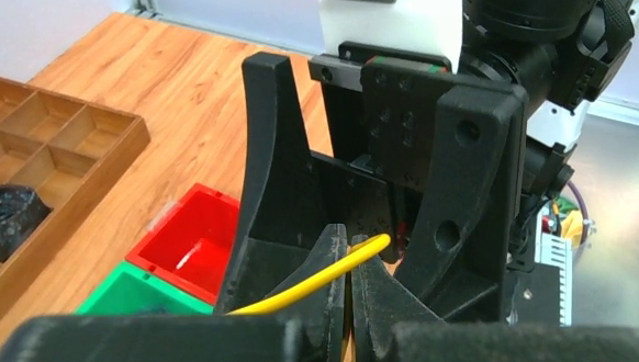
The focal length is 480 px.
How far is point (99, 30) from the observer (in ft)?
2.964

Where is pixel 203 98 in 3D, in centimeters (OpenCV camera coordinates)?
(-18.6, -13.4, 78.2)

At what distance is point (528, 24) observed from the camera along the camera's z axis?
0.194 meters

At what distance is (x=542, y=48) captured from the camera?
22.3 cm

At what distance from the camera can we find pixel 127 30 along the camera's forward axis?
0.906 meters

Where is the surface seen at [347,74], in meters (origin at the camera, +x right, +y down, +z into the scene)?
(0.011, -0.041, 0.181)

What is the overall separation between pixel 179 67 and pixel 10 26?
0.819 ft

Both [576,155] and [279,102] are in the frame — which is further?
[576,155]

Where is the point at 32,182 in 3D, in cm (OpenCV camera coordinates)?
(-37.4, 0.2, 64.0)

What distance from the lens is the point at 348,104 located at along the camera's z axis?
200mm

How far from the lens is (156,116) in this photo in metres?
0.754

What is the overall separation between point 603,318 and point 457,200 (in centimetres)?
51.5

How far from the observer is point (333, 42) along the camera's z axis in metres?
0.186

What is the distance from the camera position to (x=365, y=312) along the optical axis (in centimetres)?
8.3

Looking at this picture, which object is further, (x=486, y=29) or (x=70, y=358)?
(x=486, y=29)

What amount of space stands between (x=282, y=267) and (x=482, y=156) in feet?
0.344

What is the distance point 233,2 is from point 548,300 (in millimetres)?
762

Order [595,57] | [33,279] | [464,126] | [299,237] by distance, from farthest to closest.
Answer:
1. [33,279]
2. [595,57]
3. [299,237]
4. [464,126]

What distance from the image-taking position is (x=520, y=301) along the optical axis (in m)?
0.546

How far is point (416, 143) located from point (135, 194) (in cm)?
56.1

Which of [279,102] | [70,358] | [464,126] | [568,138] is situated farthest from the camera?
[568,138]

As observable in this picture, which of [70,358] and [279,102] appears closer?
[70,358]

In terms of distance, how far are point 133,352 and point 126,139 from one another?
0.682 meters
